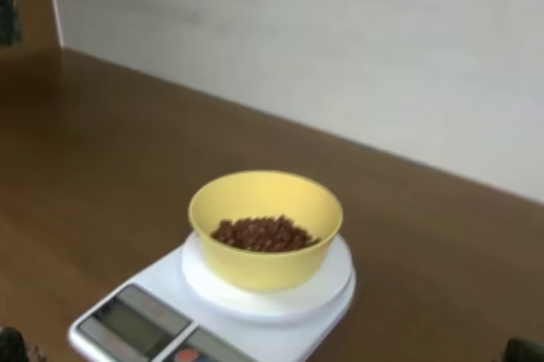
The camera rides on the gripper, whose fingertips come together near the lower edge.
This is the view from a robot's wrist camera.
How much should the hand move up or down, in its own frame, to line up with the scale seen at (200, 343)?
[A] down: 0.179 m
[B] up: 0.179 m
A
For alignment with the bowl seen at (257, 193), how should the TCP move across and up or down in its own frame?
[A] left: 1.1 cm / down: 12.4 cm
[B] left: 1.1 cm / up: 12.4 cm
A
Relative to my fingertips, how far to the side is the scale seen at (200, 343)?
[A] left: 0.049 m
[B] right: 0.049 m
A
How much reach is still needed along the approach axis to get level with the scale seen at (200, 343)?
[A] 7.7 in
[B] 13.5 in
A
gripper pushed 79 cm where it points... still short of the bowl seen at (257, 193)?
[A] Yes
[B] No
B
